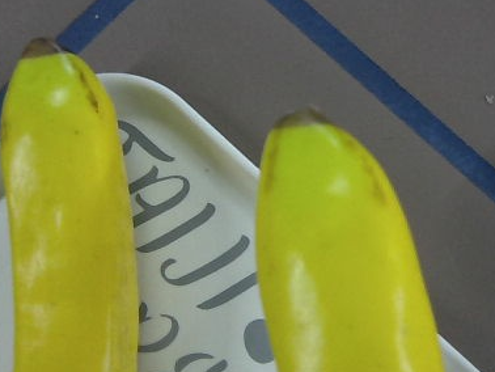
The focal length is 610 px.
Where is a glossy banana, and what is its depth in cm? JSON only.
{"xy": [343, 292], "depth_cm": 14.4}
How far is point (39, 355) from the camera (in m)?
0.165
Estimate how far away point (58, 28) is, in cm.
22.1
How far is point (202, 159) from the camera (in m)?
0.215
